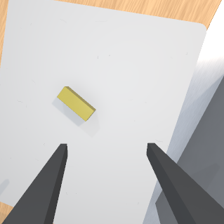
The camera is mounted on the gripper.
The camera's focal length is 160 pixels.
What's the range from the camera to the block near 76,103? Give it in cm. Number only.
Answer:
31.3
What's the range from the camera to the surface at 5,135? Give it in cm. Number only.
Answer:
36.3
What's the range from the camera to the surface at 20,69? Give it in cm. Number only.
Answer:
33.4
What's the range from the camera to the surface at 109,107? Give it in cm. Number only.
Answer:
33.3
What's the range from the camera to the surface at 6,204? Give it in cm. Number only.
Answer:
39.7
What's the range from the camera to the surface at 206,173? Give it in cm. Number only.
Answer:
70.3
